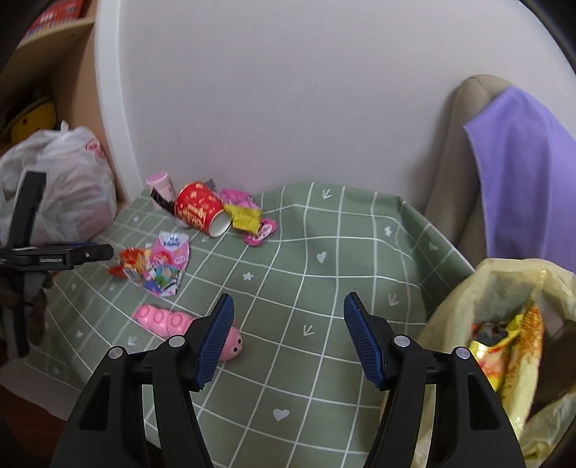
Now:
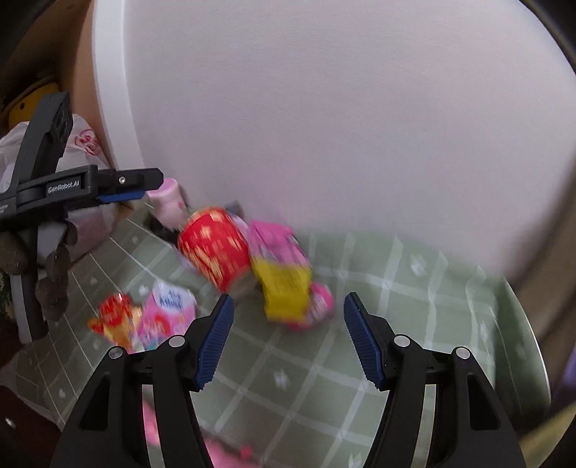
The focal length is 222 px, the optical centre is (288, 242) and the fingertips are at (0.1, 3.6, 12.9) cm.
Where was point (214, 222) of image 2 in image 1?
[198, 189]
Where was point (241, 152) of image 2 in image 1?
[212, 145]
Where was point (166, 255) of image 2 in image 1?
[164, 222]
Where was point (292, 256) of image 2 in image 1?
[250, 206]
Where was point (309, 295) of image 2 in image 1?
[260, 224]
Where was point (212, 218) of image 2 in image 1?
[196, 187]
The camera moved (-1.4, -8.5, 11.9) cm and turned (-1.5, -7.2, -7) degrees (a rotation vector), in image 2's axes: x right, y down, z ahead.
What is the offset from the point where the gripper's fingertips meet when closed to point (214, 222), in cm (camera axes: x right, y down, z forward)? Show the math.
In image 1: (198, 189)
Lens distortion: too large to triangulate
Depth ~ 20.7 cm
Right of the camera ~ -7.2 cm
Down from the camera ~ -1.9 cm
Offset = (right, down, depth) - fingertips = (-7.2, -1.9, 20.7) - (0.1, 3.6, 12.9) = (-7.3, -5.5, 7.8) cm
Would the fingertips close on that exact spot? no
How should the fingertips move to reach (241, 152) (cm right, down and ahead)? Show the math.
In image 1: (212, 145)
Lens distortion: too large to triangulate
Depth ~ 25.2 cm
Right of the camera ~ -5.8 cm
Down from the camera ~ -10.9 cm
Offset = (right, down, depth) - fingertips = (-5.8, -10.9, 25.2) - (0.1, 3.6, 12.9) = (-5.9, -14.5, 12.3) cm
Would the fingertips close on that exact spot? no
